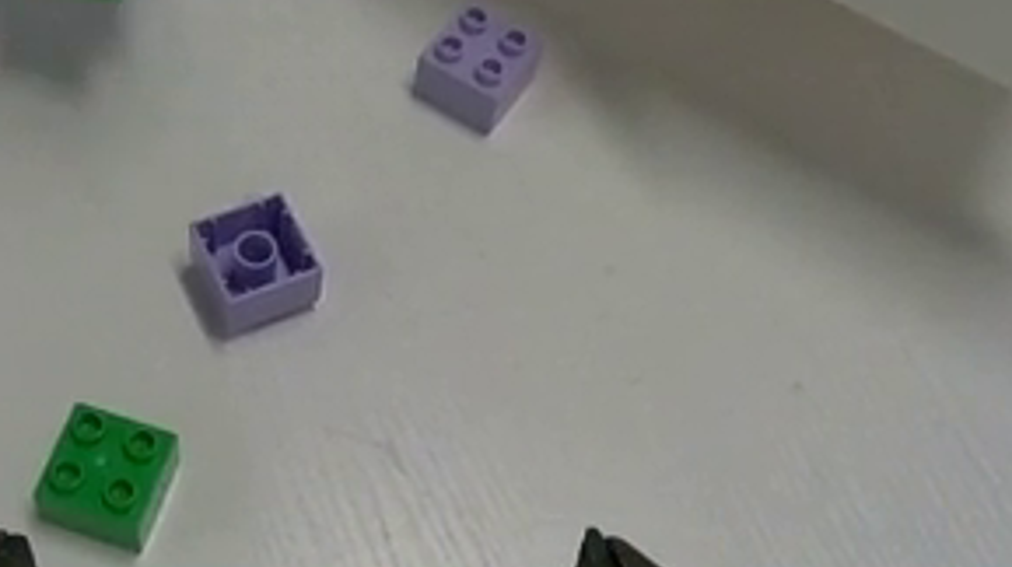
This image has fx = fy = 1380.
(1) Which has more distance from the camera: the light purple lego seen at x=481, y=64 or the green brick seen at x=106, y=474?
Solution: the light purple lego
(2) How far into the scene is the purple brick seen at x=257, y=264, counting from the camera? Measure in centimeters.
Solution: 43.4 cm
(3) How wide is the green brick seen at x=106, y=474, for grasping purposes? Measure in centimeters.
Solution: 3.3 cm
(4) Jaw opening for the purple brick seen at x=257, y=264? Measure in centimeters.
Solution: 3.6 cm
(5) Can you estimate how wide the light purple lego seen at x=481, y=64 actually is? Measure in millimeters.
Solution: 34 mm
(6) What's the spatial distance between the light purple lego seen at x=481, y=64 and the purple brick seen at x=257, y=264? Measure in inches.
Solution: 4.1 in
